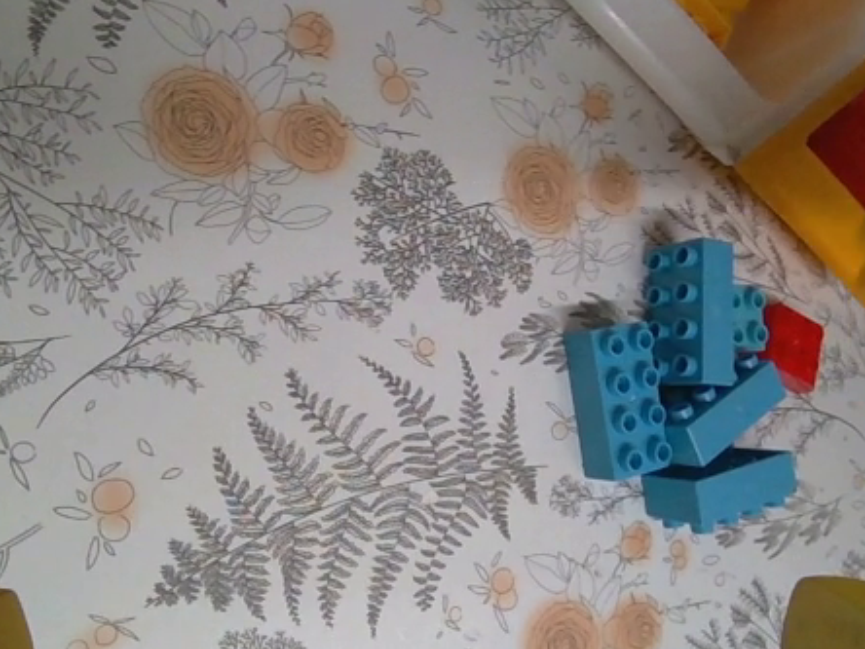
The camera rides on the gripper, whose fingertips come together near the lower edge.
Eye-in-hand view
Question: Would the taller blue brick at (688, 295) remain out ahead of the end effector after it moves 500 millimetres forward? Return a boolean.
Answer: False

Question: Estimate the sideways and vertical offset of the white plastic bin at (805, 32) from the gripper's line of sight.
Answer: 184 millimetres right and 49 millimetres up.

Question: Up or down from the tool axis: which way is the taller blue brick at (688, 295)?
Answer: Down.

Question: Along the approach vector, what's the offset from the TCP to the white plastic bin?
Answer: About 297 millimetres.

